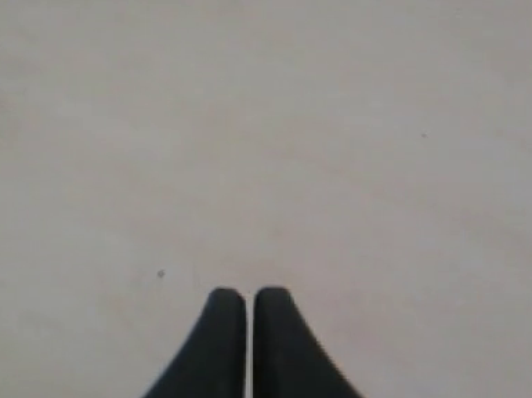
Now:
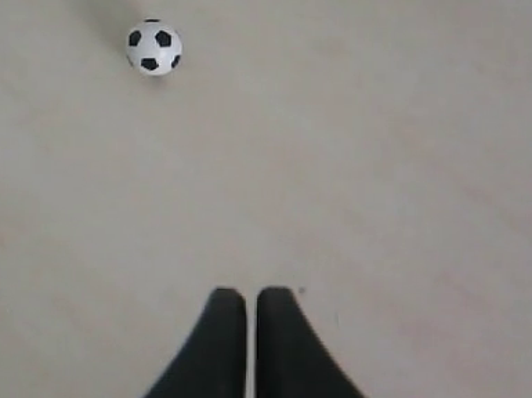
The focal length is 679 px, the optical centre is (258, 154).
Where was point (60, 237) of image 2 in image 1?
out of view
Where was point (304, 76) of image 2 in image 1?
[115, 92]
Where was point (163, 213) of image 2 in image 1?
[6, 243]
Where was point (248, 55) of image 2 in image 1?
[57, 85]
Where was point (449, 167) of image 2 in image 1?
[261, 138]
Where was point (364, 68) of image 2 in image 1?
[167, 74]
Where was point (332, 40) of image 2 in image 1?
[132, 57]
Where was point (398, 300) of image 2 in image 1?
[247, 257]
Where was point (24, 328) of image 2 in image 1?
out of view
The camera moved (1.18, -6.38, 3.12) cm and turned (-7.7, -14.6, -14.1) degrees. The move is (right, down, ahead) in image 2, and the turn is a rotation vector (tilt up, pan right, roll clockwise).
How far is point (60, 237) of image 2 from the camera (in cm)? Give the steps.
In image 1: out of view, so can't triangulate
Depth by eye ≈ 40.2 cm
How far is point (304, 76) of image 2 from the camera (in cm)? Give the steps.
In image 1: (115, 92)
Lens distortion: small
With the camera's turn undone = (115, 92) rotated by (7.7, 14.6, 14.1) degrees = (318, -12)
Shift in y = -12 − 76 = -88 px
Pixels from centre = -12 − 154 = -166 px
Depth = (focal length × move down − pixels from centre × move ahead) ÷ shift = (679 × (-6.38) − (-166) × 3.12) ÷ (-88) = (-4332.02 − (-517.92)) ÷ (-88) = -3814.1 ÷ (-88) = 43.3 cm
